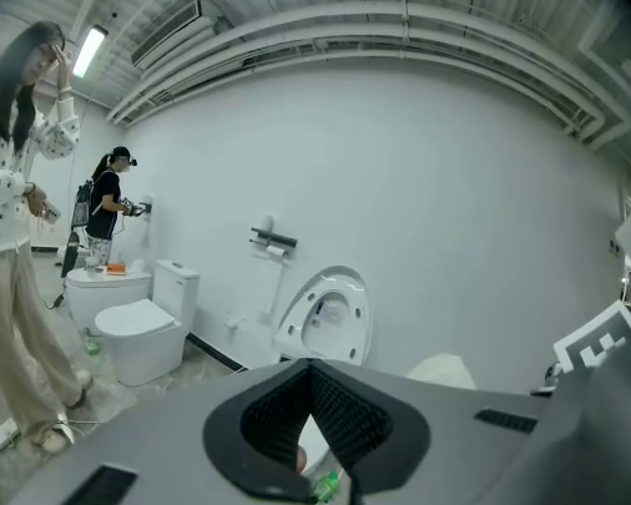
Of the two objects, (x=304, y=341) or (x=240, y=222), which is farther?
(x=240, y=222)

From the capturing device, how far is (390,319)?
3.138ft

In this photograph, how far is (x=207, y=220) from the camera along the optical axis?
54.23 inches

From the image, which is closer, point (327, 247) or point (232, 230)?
point (327, 247)

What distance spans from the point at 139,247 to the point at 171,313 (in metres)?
1.421

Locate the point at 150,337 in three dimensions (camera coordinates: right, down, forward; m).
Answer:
(-0.917, 0.455, 0.767)

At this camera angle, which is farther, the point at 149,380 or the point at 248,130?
the point at 248,130

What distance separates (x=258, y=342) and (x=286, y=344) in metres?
0.506

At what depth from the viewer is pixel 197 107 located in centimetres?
162.4

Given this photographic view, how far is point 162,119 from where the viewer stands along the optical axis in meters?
1.864

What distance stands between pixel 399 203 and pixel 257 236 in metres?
0.895

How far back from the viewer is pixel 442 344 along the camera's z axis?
0.865 m

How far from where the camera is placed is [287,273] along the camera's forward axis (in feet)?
3.757

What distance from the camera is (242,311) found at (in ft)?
3.995

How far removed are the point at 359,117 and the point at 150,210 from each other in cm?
223.8

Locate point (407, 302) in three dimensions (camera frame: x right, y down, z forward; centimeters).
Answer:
(49.8, 26.3, 94.2)

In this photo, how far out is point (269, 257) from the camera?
113.1 cm

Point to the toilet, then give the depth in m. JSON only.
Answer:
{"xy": [324, 316], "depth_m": 0.882}
